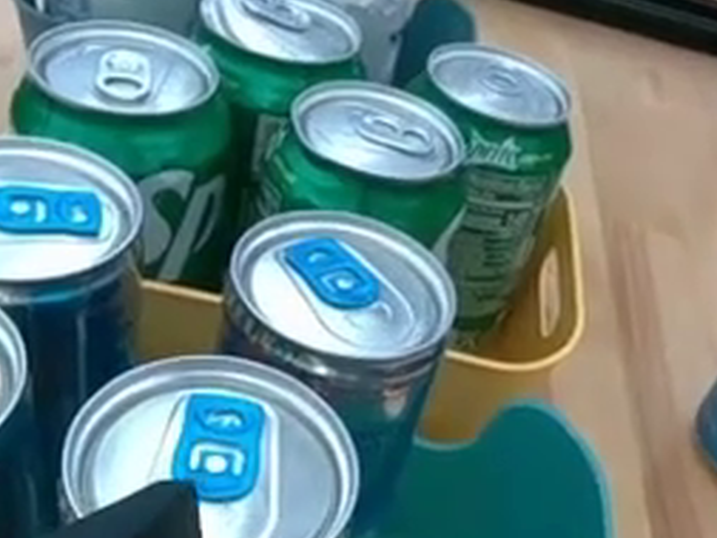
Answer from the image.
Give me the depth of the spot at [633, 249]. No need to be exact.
0.51 m
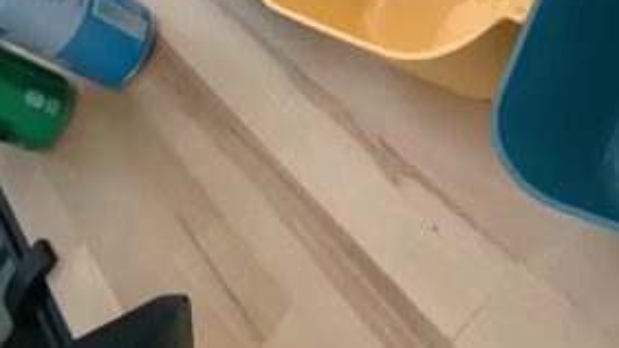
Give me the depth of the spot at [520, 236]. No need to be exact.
0.30 m
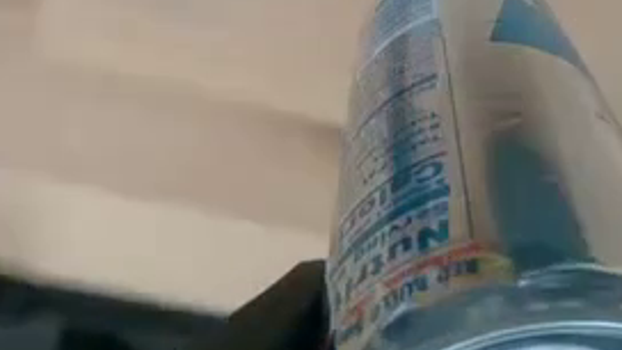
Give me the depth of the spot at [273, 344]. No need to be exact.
0.08 m
